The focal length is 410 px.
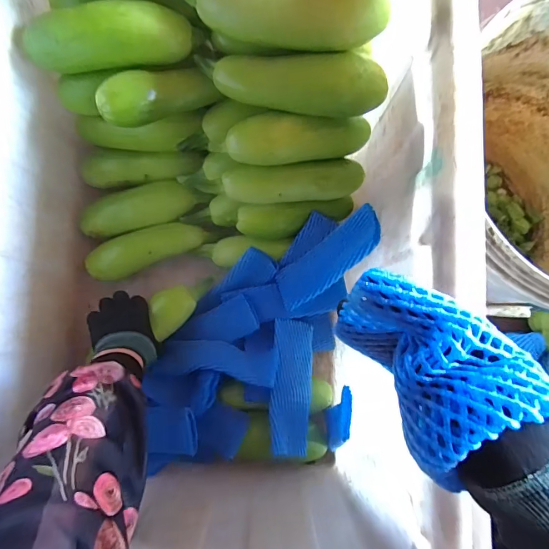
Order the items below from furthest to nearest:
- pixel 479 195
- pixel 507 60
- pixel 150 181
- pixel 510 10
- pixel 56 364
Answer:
pixel 150 181, pixel 56 364, pixel 507 60, pixel 510 10, pixel 479 195

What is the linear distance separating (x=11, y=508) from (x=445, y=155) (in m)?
0.402

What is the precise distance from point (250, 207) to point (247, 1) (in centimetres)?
24.5

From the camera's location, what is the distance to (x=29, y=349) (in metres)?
0.523

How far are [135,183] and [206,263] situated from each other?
0.545ft

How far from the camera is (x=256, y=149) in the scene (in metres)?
0.492

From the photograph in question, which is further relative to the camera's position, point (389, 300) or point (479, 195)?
point (479, 195)

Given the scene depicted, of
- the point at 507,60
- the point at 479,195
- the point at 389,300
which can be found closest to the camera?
the point at 389,300

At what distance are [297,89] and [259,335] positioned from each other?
335 mm

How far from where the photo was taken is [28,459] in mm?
318

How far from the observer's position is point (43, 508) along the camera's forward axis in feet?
0.902

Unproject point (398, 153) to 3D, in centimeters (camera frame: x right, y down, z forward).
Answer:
(13.0, -12.7, 43.5)

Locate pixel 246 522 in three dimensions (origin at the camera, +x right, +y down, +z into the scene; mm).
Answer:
(-30, 272, 453)

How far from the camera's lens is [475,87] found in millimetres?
328

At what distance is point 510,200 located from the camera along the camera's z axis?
0.673m

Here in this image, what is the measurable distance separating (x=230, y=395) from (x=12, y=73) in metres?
0.492

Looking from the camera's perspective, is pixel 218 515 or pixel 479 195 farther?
pixel 218 515

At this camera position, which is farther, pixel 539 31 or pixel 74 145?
pixel 74 145

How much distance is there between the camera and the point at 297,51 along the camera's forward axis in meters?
0.444

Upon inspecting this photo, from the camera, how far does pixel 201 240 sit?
2.130ft

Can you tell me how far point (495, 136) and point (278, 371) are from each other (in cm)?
48.7

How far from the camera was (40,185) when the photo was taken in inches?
21.65

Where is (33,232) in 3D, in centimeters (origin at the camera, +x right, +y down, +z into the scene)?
(-31.4, -5.5, 53.7)
